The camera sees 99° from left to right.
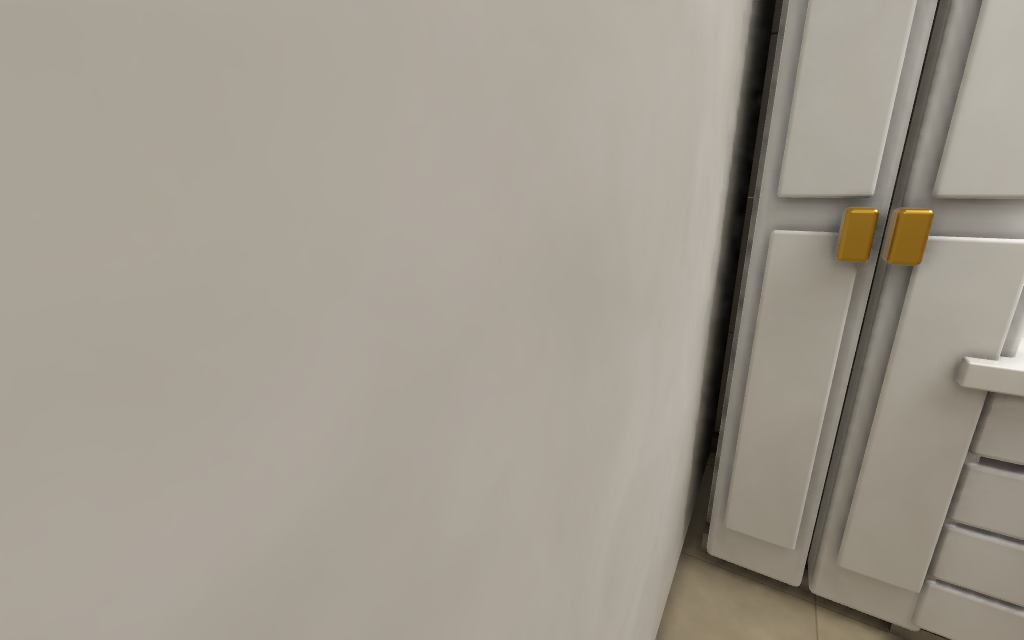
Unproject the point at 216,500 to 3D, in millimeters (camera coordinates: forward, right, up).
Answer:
(140, -94, -57)

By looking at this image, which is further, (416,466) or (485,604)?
(485,604)

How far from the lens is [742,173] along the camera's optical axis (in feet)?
4.937

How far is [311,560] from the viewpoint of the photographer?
17.6 cm

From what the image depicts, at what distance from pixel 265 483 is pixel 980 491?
60.94 inches

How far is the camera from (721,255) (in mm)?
1310

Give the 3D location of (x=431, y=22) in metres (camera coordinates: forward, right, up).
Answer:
(0.189, -0.034, 0.128)

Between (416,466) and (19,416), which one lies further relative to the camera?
(416,466)

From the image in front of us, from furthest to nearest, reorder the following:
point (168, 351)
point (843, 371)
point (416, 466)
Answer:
1. point (843, 371)
2. point (416, 466)
3. point (168, 351)

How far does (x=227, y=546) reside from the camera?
0.145 m

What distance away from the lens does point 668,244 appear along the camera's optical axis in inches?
25.95

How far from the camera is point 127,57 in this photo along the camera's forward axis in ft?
0.350

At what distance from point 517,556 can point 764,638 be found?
1.381 metres

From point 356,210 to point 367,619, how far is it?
0.188m

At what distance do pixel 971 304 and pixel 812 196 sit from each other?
1.296 feet

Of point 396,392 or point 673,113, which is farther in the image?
point 673,113

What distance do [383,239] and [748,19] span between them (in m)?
1.283

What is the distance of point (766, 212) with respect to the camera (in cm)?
114.5

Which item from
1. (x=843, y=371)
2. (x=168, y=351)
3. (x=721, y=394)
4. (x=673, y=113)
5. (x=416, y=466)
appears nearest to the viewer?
(x=168, y=351)

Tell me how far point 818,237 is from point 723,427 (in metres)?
0.697

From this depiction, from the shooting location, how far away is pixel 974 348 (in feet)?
3.199

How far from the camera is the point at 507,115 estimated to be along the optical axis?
24.8 centimetres

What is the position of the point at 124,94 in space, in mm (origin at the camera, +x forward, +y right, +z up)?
(107, -94, 55)
